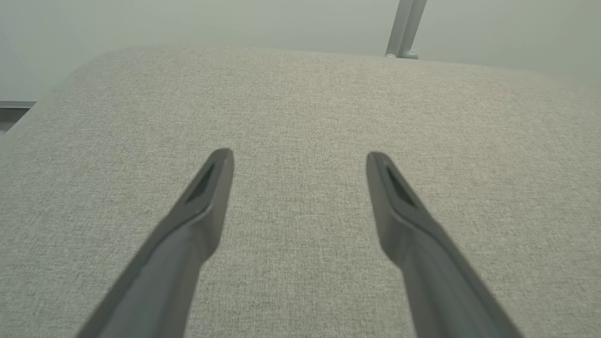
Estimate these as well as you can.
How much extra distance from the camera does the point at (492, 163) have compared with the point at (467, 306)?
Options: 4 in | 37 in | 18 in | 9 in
9 in
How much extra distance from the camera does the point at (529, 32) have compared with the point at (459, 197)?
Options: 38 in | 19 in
19 in
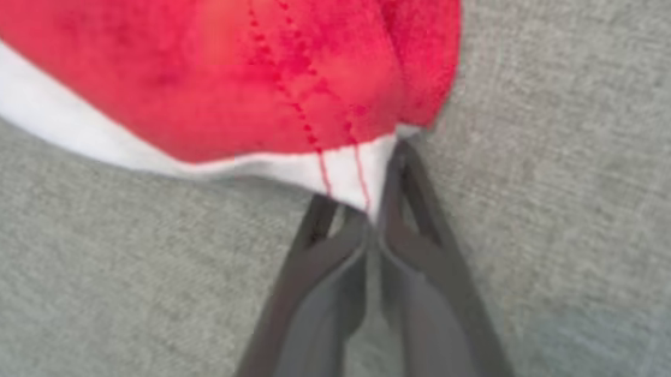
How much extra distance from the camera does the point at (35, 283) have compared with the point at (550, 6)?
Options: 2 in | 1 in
2 in
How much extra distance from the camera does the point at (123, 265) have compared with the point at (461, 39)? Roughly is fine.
1 in
